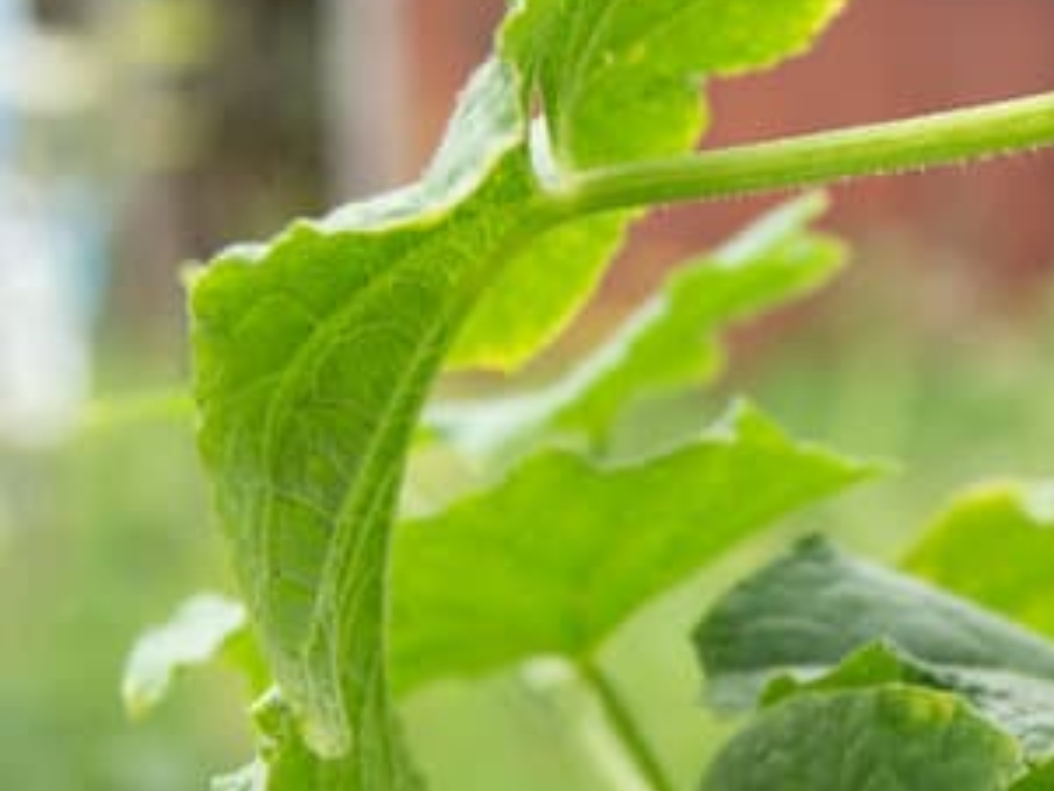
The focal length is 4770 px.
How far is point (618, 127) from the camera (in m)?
0.691
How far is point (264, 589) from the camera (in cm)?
61.4
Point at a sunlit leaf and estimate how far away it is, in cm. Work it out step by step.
Pixel: (590, 544)
Edges: (393, 624), (866, 463)
Apparent size = √((866 - 393)² + (624 - 463)²) = 500 px
Actual size ≈ 8.3 cm
Distance = focal length · actual size / apparent size = 4770 · 8.3 / 500 = 79.2 cm
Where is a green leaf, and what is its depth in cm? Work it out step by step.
Pixel: (344, 397)
Edges: (295, 726), (491, 61)
Apparent size = √((491 - 295)² + (726 - 61)²) = 693 px
Actual size ≈ 9.0 cm
Distance = focal length · actual size / apparent size = 4770 · 9.0 / 693 = 61.9 cm
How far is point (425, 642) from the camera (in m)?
0.810
